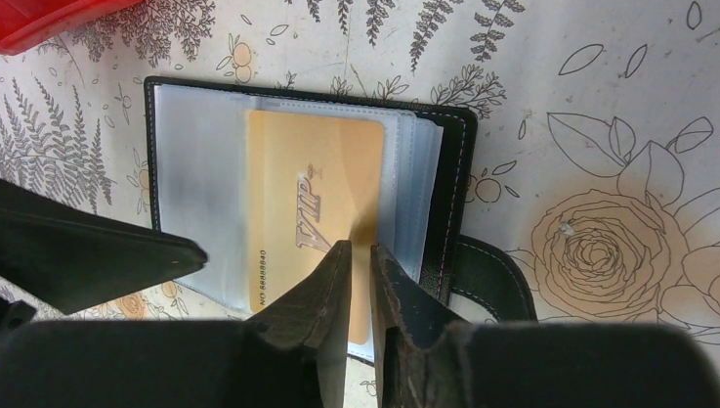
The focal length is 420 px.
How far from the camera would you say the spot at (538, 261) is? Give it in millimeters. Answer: roughly 134 millimeters
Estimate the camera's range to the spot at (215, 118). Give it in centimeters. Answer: roughly 18.7 centimeters
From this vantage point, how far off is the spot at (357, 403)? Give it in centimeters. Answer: roughly 18.2 centimeters
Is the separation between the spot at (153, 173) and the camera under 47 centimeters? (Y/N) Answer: Y
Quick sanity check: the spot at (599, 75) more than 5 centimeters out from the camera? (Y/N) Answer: Y
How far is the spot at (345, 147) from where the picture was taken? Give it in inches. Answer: roughly 5.9 inches
